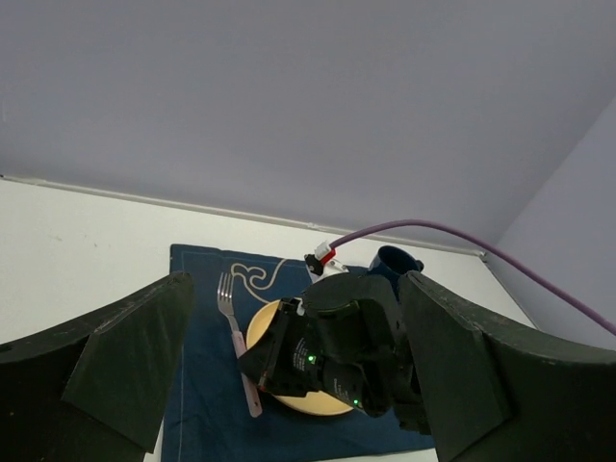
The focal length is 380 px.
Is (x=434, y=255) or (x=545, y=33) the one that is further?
(x=434, y=255)

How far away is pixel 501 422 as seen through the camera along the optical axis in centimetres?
7.3

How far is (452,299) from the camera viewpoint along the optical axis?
0.356 ft

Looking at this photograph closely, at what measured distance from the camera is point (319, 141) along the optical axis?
75.0 cm

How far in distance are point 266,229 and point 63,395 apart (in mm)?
714

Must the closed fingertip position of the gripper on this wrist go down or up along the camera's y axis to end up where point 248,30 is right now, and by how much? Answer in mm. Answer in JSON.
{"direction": "up", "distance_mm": 348}

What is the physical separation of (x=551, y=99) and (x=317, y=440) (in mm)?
819

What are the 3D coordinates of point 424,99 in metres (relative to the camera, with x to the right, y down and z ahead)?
(0.226, -0.271, 0.742)

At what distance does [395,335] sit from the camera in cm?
29.7

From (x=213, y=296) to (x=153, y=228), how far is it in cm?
18.5

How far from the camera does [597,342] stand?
785 millimetres

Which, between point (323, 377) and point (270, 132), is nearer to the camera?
point (323, 377)

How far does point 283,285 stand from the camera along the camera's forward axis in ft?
2.187

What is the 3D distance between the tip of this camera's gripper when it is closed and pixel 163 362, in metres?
0.056

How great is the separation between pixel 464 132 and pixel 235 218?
523 mm

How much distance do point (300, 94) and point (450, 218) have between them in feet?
1.691

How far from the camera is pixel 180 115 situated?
0.662 metres

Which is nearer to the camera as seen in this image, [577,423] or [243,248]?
[577,423]

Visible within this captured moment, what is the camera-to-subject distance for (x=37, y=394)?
66 millimetres

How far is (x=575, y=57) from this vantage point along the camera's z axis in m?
0.750

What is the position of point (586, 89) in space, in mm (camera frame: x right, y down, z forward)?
(595, -316, 803)

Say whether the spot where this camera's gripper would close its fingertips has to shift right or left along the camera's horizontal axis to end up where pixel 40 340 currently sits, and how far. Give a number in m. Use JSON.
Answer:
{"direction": "left", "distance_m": 0.053}

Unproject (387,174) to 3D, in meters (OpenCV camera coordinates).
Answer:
(0.170, -0.137, 0.837)

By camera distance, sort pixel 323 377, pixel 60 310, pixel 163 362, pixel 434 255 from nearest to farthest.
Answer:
pixel 163 362, pixel 323 377, pixel 60 310, pixel 434 255

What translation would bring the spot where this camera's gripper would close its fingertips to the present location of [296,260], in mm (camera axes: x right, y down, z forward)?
(-21, 30, 586)

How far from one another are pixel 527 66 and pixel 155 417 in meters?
0.882

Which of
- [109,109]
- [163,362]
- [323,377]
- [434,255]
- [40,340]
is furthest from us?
[434,255]
